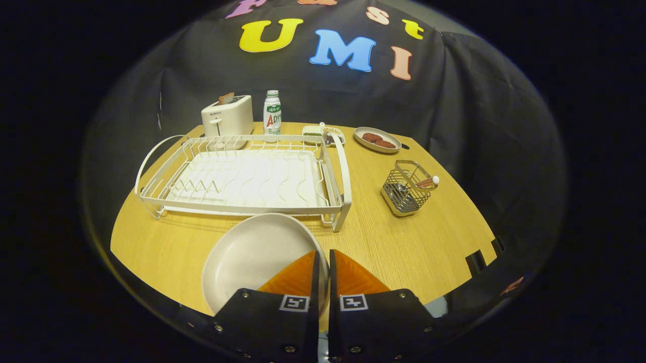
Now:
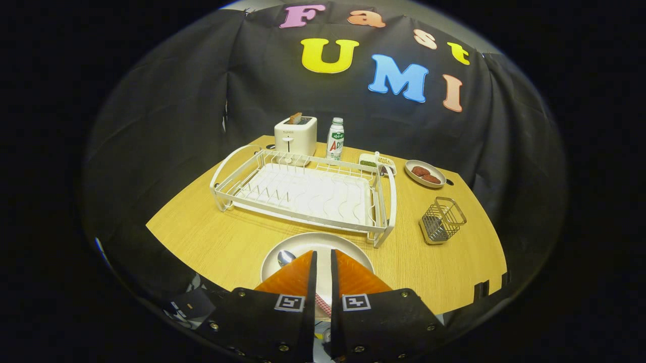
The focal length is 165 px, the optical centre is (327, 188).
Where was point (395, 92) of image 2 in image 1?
[339, 63]
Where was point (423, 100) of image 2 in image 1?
[369, 69]
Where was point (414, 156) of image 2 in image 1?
[363, 124]
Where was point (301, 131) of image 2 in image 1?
[229, 109]
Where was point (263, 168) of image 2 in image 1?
[194, 159]
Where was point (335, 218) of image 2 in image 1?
[278, 202]
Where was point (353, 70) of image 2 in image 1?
[293, 46]
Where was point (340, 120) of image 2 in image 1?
[275, 92]
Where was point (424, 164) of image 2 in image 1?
[375, 130]
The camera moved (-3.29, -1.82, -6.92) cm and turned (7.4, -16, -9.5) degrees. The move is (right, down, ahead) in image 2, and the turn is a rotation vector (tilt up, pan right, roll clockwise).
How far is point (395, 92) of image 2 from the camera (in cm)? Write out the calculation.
Match in image 1: (339, 63)
Lens distortion: too large to triangulate
Depth by eye ≈ 73.2 cm
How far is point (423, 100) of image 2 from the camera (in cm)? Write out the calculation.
Match in image 1: (369, 69)
Lens distortion: too large to triangulate
Depth by eye ≈ 72.4 cm
